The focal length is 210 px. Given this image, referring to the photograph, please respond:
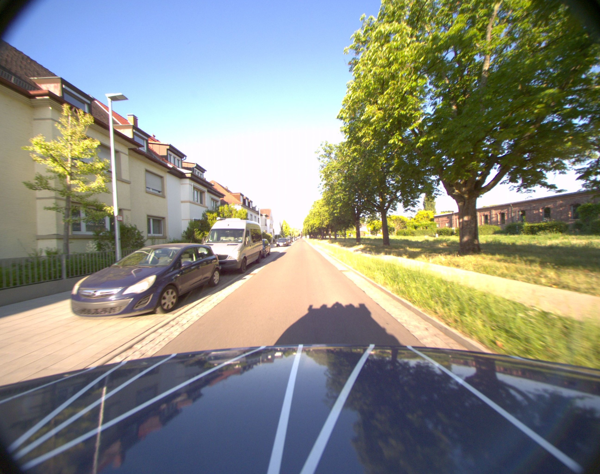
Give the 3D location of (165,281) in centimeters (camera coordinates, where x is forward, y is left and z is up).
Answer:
(461, 296, -93)

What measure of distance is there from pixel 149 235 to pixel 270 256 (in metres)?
8.99

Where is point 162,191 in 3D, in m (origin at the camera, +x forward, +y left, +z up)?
(15.63, 10.30, 3.53)

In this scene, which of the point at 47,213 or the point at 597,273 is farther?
the point at 47,213

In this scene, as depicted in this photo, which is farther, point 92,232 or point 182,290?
point 92,232

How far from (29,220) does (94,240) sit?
6.36 feet

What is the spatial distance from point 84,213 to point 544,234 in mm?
38561

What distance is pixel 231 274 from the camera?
10288 mm

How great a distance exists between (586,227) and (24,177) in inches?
1822

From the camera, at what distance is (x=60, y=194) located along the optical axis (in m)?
7.21

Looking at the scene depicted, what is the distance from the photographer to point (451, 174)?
311 inches

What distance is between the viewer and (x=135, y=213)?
13.0 metres

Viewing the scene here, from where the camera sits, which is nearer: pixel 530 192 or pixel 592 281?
pixel 592 281

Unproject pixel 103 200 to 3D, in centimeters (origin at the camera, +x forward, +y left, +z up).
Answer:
(1015, 952, 187)

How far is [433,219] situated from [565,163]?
57.2 metres

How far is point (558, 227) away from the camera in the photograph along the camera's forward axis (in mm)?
25844

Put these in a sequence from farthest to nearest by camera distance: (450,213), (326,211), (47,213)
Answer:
1. (450,213)
2. (326,211)
3. (47,213)

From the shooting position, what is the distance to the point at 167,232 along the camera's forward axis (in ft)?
52.6

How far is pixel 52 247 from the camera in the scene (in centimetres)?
811

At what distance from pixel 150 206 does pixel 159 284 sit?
1260 centimetres

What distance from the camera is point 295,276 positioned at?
29.3ft

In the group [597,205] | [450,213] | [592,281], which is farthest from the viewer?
[450,213]

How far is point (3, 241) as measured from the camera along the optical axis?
7.22 m
